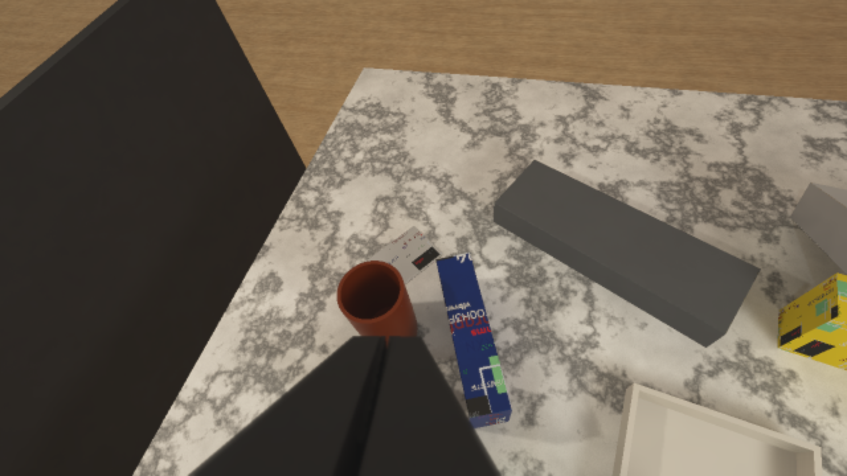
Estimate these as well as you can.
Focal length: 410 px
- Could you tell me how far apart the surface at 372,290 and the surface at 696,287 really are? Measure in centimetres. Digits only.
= 29.2
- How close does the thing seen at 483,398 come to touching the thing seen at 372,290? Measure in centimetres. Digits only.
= 3.0
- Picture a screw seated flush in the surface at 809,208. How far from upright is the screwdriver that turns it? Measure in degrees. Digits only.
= 90
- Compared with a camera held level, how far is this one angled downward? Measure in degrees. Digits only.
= 56
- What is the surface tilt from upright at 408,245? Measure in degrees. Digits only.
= 90
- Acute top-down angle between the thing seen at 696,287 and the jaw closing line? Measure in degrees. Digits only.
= 41
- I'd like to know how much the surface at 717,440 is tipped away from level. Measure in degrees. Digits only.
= 0
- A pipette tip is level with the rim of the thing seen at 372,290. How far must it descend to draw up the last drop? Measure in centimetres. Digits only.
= 8.9
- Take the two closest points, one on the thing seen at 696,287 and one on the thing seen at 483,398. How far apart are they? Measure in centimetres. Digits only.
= 7.4
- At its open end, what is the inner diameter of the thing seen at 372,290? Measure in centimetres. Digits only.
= 5.1
